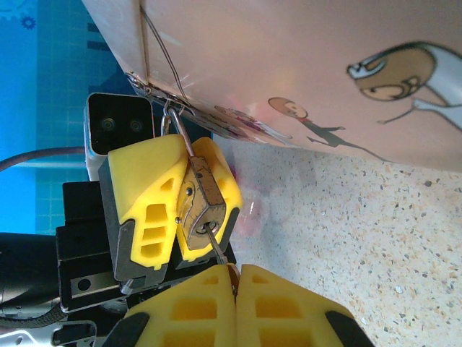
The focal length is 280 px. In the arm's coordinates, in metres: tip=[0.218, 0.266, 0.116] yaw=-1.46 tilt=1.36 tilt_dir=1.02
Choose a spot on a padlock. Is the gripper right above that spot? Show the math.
Padlock: at (204, 210)
Going straight down, the gripper lands: right of the picture
Error right in the picture ≈ -0.008 m
Error up in the picture ≈ 0.024 m
Picture right, in the arm's axes = (cos(yaw), sin(yaw)) = (cos(-1.46), sin(-1.46)) = (0.111, -0.994)
Picture up, in the arm's axes = (-sin(yaw), cos(yaw)) = (0.994, 0.111)
Move = error right * picture right + error up * picture up = -0.008 * (0.111, -0.994) + 0.024 * (0.994, 0.111) = (0.023, 0.011) m
Target = tip + move = (0.218, 0.266) + (0.023, 0.011) = (0.241, 0.277) m
Distance to move = sqrt(0.023^2 + 0.011^2) = 0.025 m
Lined up (within 0.02 m)? 0.025 >= 0.02, so no
